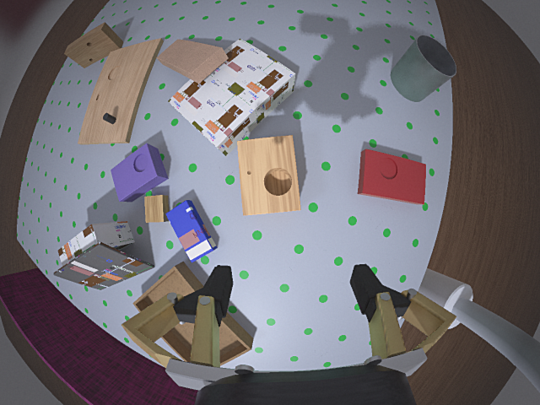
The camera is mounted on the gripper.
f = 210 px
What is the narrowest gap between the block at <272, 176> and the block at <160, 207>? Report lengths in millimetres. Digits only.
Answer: 118
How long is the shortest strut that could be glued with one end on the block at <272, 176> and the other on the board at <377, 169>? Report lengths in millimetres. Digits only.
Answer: 87
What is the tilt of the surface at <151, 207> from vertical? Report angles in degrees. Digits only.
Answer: 90
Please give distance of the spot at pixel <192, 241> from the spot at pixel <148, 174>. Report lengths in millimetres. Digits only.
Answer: 110
